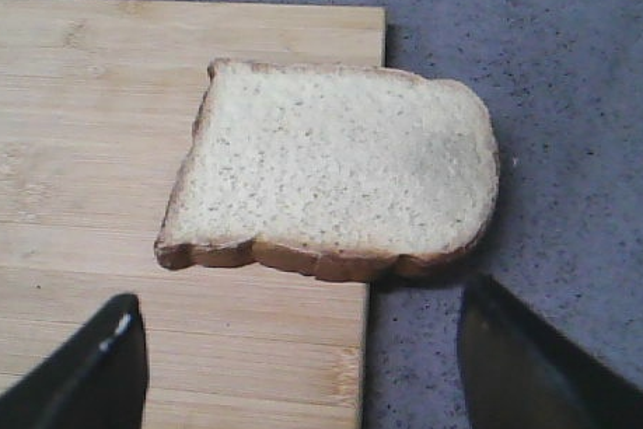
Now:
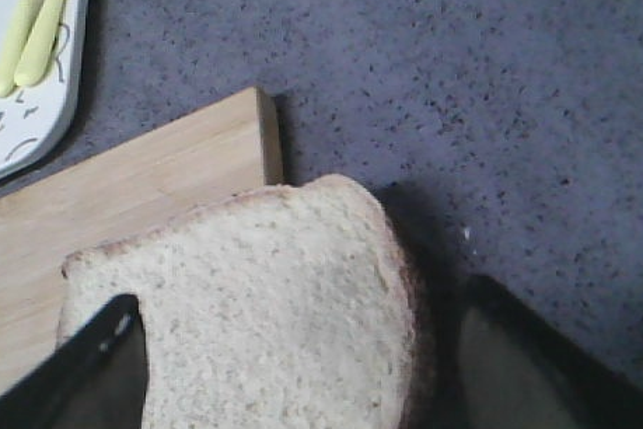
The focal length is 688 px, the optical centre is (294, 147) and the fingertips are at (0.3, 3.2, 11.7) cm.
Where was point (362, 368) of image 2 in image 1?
[454, 198]
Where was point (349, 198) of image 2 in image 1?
[464, 99]
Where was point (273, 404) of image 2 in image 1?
[384, 199]
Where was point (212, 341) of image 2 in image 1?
[340, 150]
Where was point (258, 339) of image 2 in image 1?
[378, 160]
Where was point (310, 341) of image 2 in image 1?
[418, 172]
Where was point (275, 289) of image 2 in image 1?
[396, 135]
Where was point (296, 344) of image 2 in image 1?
[407, 171]
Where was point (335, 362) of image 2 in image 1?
[435, 189]
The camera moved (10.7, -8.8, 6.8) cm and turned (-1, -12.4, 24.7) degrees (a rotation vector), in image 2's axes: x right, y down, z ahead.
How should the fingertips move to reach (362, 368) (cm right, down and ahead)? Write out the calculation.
In image 1: (454, 198)
Lens distortion: small
Corrected for the turn = (454, 198) rotated by (1, 12.4, -24.7) degrees = (622, 79)
Disparity in y = 79 − 368 = -289 px
Pixels from centre = 79 − 147 = -68 px
Depth = (focal length × move down − pixels from centre × move ahead) ÷ disparity = (688 × (-8.8) − (-68) × 6.8) ÷ (-289) = (-6054.4 − (-462.4)) ÷ (-289) = -5592 ÷ (-289) = 19.3 cm
Right of the camera = (x − centre x) × depth ÷ focal length = (362 − 294) × 19.3 ÷ 688 = 1.9 cm
Down from the camera = (y − centre y) × depth ÷ focal length = (368 − 147) × 19.3 ÷ 688 = 6.2 cm
Offset = (right, down, depth) − fingertips = (1.9, 6.2, 19.3) − (0.3, 3.2, 11.7) = (1.6, 3.0, 7.6) cm
Between the fingers? no
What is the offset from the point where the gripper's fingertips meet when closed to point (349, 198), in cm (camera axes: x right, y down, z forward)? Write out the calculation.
In image 1: (464, 99)
Lens distortion: small
Corrected for the turn = (464, 99) rotated by (1, 12.4, -24.7) degrees = (587, -22)
Disparity in x = 587 − 349 = 238 px
Pixels from centre = 587 − 294 = 293 px
Depth = (focal length × move right − pixels from centre × move ahead) ÷ disparity = (688 × 10.7 − 293 × 6.8) ÷ 238 = (7361.6 − 1992.4) ÷ 238 = 5369.2 ÷ 238 = 22.6 cm
Right of the camera = (x − centre x) × depth ÷ focal length = (349 − 294) × 22.6 ÷ 688 = 1.8 cm
Down from the camera = (y − centre y) × depth ÷ focal length = (198 − 147) × 22.6 ÷ 688 = 1.7 cm
Offset = (right, down, depth) − fingertips = (1.8, 1.7, 22.6) − (0.3, 3.2, 11.7) = (1.5, -1.5, 10.9) cm
Between the fingers? no
